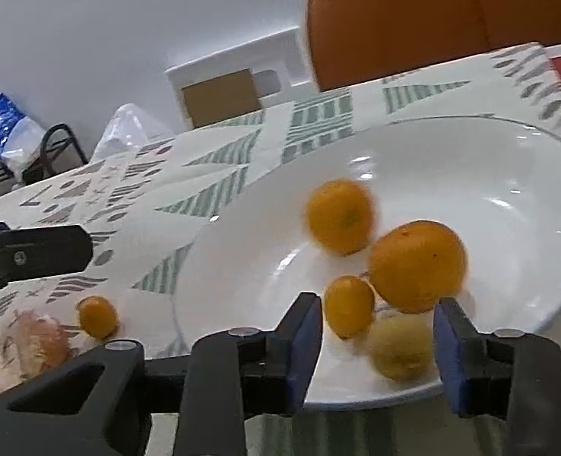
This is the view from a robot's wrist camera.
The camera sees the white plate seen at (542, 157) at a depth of 10.0 in.
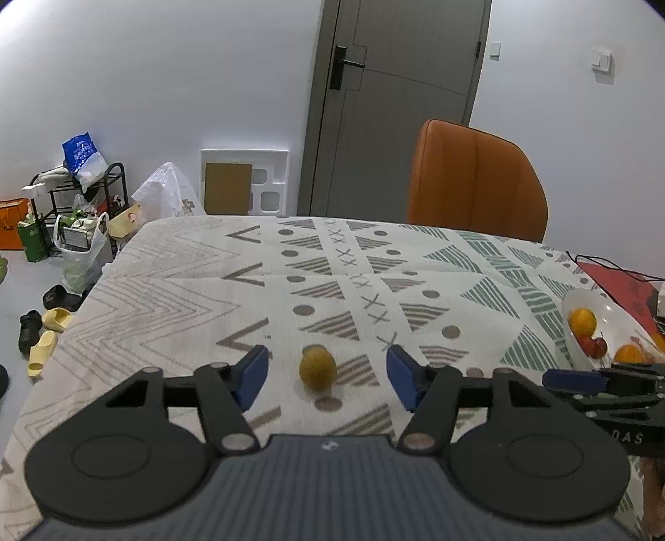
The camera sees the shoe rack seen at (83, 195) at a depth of 48.3 in.
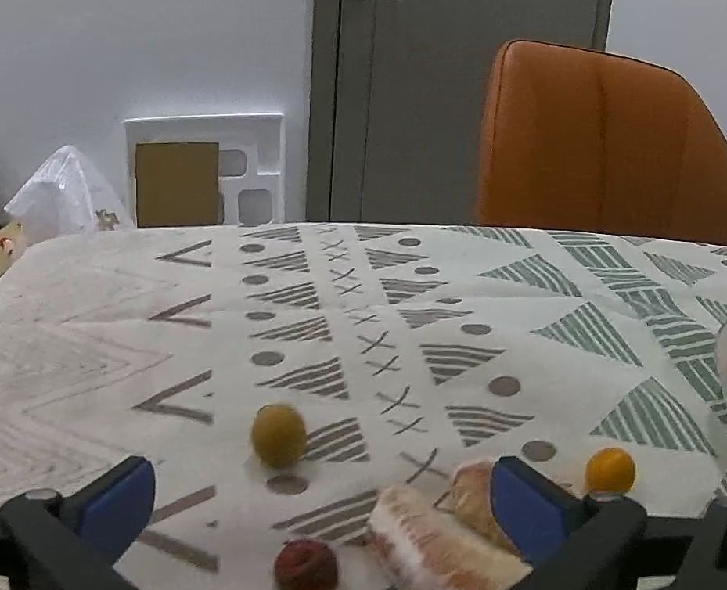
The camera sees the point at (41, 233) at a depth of 55.4 in.
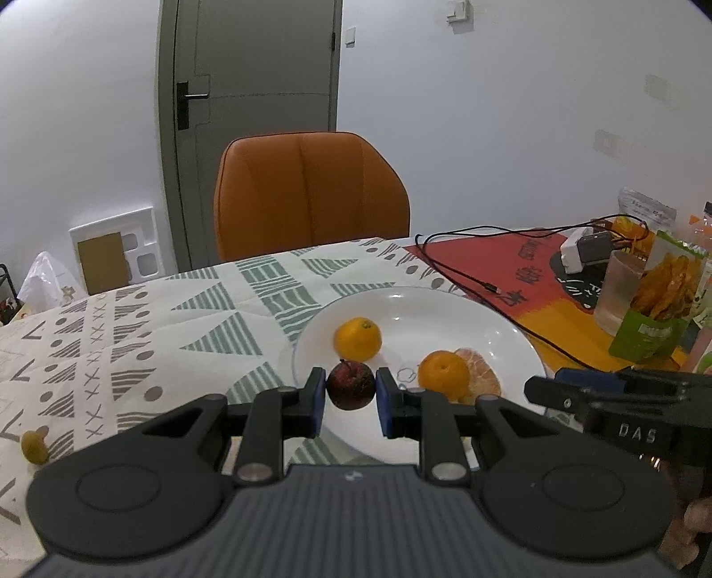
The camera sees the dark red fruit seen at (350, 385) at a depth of 5.3 in.
